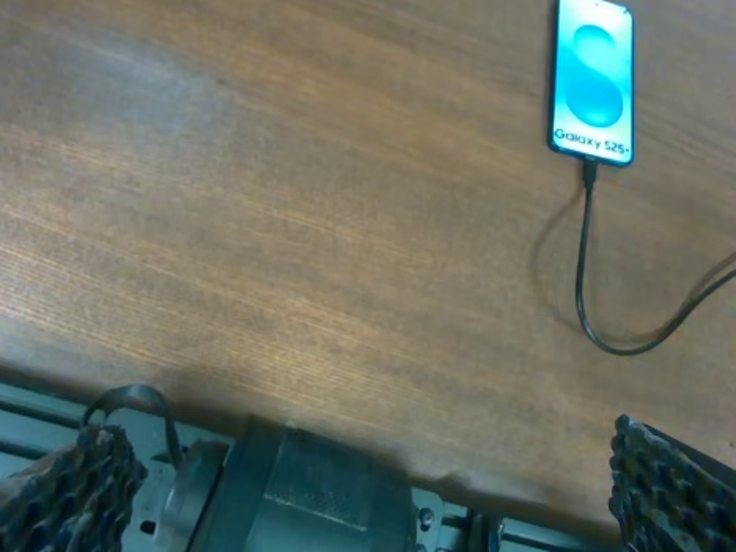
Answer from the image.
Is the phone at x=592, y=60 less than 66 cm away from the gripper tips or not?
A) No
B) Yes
B)

